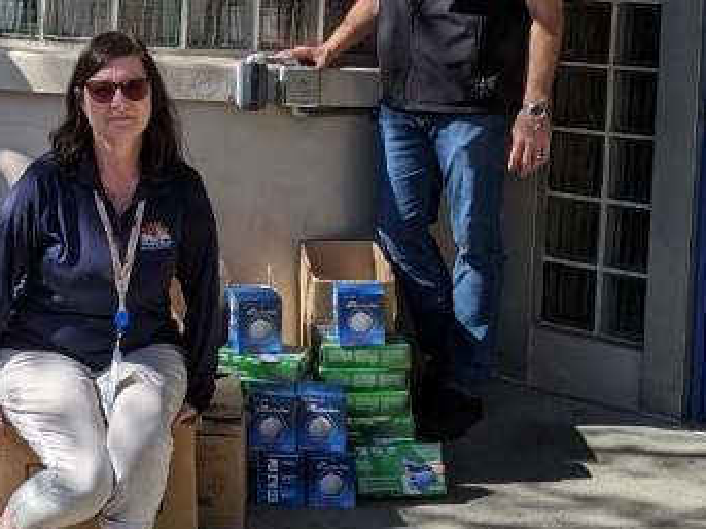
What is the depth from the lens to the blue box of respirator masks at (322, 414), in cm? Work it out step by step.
Edges: (322, 381), (322, 456)
True size across the view ≈ 20.8 cm
Size in pixels = 456 − 381 = 75 px
Focal length ≈ 1810 px
Distance = focal length × true size ÷ size in pixels = 1810 × 20.8 ÷ 75 = 502.0 cm
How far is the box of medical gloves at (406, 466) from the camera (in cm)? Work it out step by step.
Edges: (354, 470), (446, 470)
True size across the view ≈ 25.8 cm
Size in pixels = 446 − 354 = 92 px
Distance = focal length × true size ÷ size in pixels = 1810 × 25.8 ÷ 92 = 507.6 cm
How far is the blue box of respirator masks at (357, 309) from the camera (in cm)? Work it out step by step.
Edges: (360, 281), (360, 346)
True size across the view ≈ 18.9 cm
Size in pixels = 346 − 281 = 65 px
Distance = focal length × true size ÷ size in pixels = 1810 × 18.9 ÷ 65 = 526.3 cm
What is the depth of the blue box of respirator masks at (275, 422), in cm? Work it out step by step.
Edges: (271, 383), (271, 453)
True size across the view ≈ 19.5 cm
Size in pixels = 453 − 383 = 70 px
Distance = focal length × true size ÷ size in pixels = 1810 × 19.5 ÷ 70 = 504.2 cm
